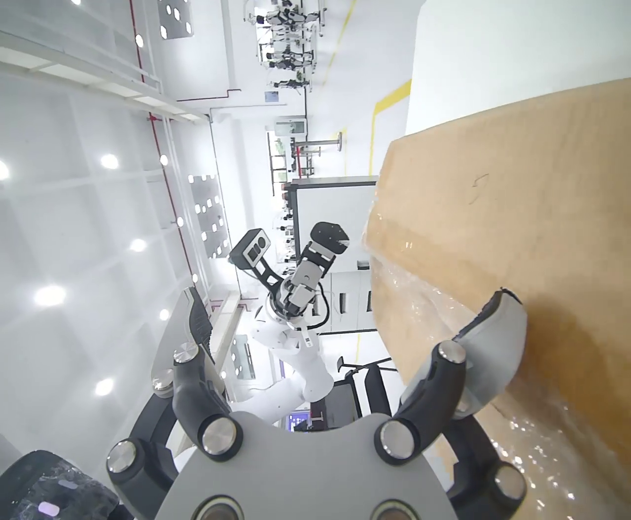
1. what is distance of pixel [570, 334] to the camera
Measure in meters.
around 0.086 meters
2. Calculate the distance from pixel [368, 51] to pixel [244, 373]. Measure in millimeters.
around 6233 millimeters
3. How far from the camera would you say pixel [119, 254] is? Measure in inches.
around 141.1 inches
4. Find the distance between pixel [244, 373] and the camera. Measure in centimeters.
around 568.9 centimeters
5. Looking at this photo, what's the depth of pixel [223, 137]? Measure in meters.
around 4.686 meters
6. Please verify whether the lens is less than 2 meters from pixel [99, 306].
no
